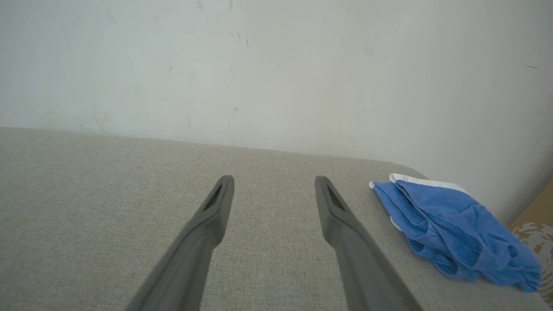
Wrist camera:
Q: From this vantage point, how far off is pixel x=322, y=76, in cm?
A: As far as I can tell, pixel x=322, y=76 is 48.3 cm from the camera.
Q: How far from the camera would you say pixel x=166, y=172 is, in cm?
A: In this image, the depth of pixel x=166, y=172 is roughly 32.6 cm.
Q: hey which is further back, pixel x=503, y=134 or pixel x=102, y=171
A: As for pixel x=503, y=134 and pixel x=102, y=171, the farther away is pixel x=503, y=134.
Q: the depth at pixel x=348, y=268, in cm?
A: Relative to the camera, pixel x=348, y=268 sits at a depth of 6.8 cm.
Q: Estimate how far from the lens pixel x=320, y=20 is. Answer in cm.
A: Pixel x=320, y=20 sits 42.8 cm from the camera.
